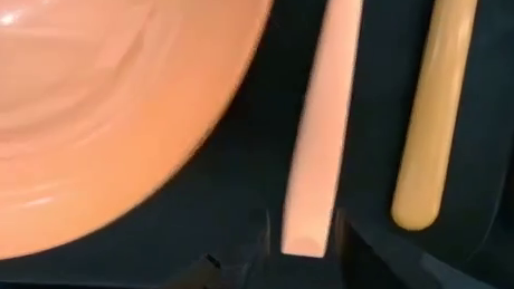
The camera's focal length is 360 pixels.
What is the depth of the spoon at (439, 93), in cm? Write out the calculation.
Real size ≈ 1.6 cm
Edges: (415, 89), (459, 98)
Size in pixels = √((459 - 415)² + (98 - 89)²) = 45 px
Distance from the camera = focal length × real size / size in pixels = 360 × 1.6 / 45 = 12.8 cm
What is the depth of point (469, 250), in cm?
16.6
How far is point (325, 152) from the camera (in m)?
0.12
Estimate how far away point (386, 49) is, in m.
0.14
